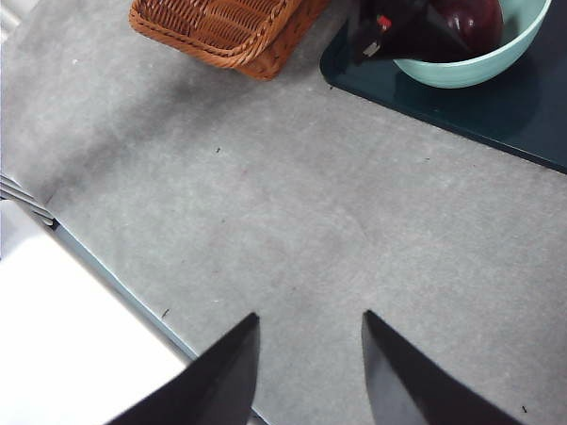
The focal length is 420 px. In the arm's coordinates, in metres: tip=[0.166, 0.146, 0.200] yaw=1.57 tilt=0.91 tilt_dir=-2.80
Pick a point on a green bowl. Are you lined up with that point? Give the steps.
Green bowl: pixel (524, 15)
Spot straight below the gripper: (418, 388)
Offset right in the picture ≈ 0.110 m
Offset up in the picture ≈ 0.248 m
Picture right, in the arm's axes = (cos(yaw), sin(yaw)) = (cos(1.57), sin(1.57)) = (0.001, 1.000)
Picture up, in the arm's axes = (-sin(yaw), cos(yaw)) = (-1.000, 0.001)
Move = offset right × picture right + offset up × picture up = 0.110 × (0.001, 1.000) + 0.248 × (-1.000, 0.001) = (-0.248, 0.110) m
Goal = tip + move = (0.166, 0.146) + (-0.248, 0.110) = (-0.082, 0.256) m
Length of the move = √((-0.248)² + 0.110²) = 0.271 m
Lined up (within 0.02 m)? 0.271 ≥ 0.02, so no
